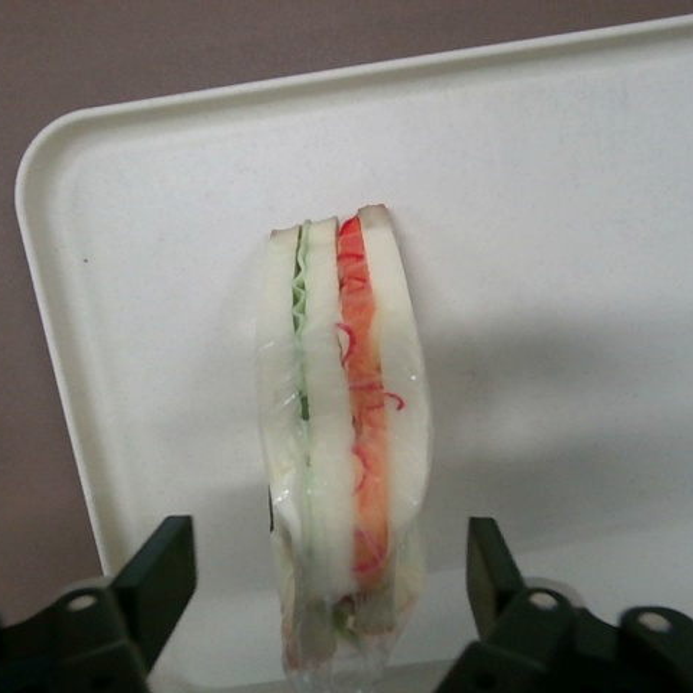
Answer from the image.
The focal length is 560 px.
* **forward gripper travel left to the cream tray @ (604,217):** 7 cm
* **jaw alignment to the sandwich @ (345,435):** right: 0 cm / up: 3 cm
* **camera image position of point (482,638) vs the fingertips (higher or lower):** lower
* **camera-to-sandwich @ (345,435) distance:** 15 cm
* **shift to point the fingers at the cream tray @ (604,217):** right: 10 cm / up: 10 cm
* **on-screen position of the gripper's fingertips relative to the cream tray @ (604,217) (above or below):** below
